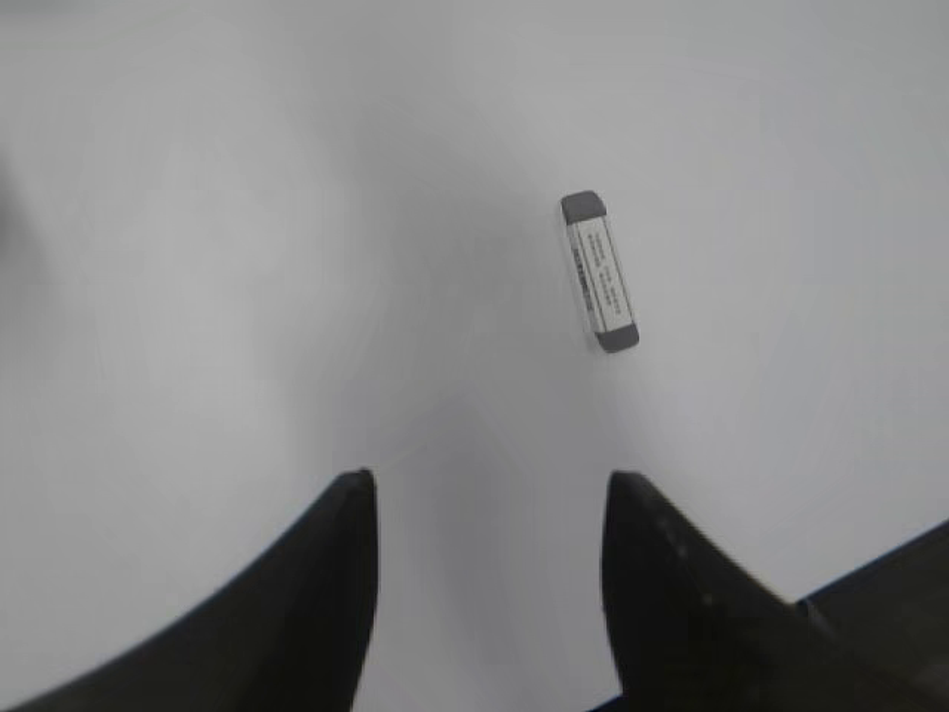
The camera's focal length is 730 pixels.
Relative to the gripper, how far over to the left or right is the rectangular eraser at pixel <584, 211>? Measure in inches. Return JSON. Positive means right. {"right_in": 1.6}
